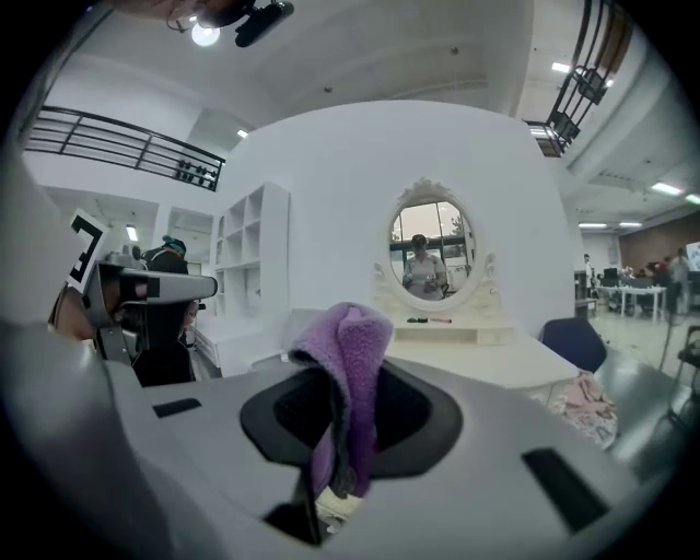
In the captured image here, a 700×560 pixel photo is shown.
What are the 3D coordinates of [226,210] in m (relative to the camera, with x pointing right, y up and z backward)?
(-1.330, 0.683, -1.411)

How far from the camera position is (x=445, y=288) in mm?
778

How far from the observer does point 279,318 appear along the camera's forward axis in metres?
1.18

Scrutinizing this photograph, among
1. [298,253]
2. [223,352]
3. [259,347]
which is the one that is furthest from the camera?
[298,253]

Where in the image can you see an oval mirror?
(430,251)

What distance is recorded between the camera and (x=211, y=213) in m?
2.19

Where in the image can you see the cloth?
(351, 356)

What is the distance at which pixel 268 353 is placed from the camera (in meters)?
1.04

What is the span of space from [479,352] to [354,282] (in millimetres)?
725

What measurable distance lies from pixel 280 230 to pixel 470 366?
57.08 inches

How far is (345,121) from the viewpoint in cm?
110.1

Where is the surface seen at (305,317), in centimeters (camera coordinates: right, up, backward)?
(-35.5, -30.9, -116.5)

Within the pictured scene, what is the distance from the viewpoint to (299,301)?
3.980 ft

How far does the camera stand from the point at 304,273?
1202 millimetres

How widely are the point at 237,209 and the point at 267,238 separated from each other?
0.67 meters

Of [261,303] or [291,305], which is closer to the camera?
[261,303]

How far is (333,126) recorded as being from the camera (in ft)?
3.78

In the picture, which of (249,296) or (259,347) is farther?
(249,296)

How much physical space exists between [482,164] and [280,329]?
67.11 inches
